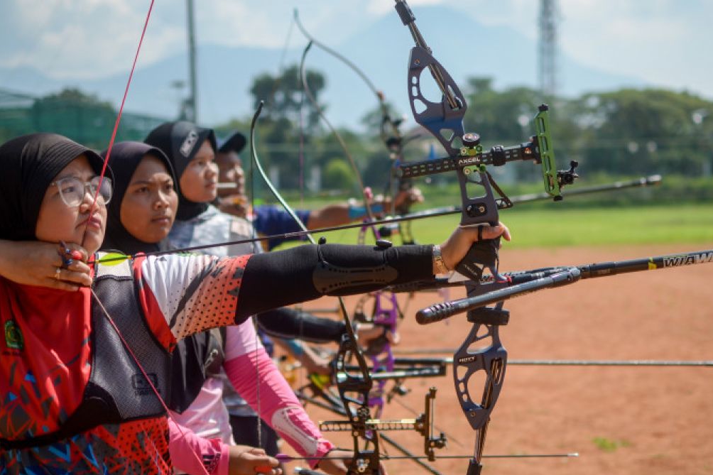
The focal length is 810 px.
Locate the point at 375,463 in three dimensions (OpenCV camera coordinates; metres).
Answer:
(0.06, 0.70, 2.51)

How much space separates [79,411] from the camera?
1792 millimetres

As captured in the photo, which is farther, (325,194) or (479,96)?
(479,96)

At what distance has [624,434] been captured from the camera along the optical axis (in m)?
6.57

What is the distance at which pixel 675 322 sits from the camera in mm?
11311

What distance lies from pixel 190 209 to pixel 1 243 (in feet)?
5.53

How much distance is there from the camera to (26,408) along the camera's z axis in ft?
5.85

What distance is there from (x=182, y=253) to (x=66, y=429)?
116 centimetres

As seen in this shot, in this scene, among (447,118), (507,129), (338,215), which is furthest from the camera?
(507,129)

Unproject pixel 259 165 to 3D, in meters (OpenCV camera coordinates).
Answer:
(-0.30, -0.23, 2.57)

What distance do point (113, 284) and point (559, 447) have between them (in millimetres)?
5052

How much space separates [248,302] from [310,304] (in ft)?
36.6

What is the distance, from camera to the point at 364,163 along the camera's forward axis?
24.4 meters

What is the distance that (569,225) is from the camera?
99.4ft

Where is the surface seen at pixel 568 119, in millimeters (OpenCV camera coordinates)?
(16750, -9316, 63943)

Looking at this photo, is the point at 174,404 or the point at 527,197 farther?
the point at 527,197

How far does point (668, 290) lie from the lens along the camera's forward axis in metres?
14.5

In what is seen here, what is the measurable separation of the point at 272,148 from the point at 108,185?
21.0 meters

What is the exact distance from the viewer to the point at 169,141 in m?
3.48

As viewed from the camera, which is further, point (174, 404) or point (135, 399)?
point (174, 404)

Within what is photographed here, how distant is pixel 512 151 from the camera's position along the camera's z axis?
6.60 feet

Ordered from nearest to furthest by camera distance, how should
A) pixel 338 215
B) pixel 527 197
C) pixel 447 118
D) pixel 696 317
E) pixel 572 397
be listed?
pixel 447 118, pixel 527 197, pixel 338 215, pixel 572 397, pixel 696 317

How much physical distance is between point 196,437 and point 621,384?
685cm
